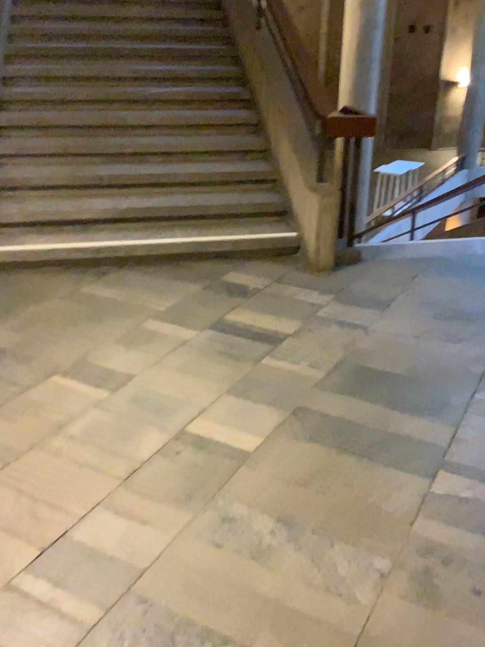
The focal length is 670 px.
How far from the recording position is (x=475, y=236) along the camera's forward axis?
185 inches

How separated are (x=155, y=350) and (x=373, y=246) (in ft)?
6.48

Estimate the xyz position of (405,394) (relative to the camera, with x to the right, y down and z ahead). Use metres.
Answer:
(0.68, 0.30, 2.82)

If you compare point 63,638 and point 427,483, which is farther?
point 427,483

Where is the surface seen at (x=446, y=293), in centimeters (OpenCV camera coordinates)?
(117, -17, 381)

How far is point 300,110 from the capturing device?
13.8 ft

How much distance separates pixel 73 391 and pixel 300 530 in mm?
1194

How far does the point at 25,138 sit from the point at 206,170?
1.28m

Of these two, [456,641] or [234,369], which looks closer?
[456,641]

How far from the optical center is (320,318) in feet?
11.5

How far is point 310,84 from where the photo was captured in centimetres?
422

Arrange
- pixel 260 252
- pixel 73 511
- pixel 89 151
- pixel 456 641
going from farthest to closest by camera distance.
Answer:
pixel 89 151
pixel 260 252
pixel 73 511
pixel 456 641

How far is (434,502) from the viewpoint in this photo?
219cm

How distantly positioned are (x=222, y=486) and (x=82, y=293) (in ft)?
6.00

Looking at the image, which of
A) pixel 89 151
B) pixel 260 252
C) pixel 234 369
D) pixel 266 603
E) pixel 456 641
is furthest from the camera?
pixel 89 151

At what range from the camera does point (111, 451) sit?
244 centimetres

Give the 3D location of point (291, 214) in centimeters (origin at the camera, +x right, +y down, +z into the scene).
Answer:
(32, -72, 440)

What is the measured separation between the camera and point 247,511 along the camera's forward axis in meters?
2.16

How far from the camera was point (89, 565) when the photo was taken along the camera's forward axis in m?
1.94

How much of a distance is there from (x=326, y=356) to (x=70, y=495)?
4.50 ft

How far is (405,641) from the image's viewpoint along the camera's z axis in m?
1.71

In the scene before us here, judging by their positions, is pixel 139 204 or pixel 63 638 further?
pixel 139 204

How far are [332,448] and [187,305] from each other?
1.42m
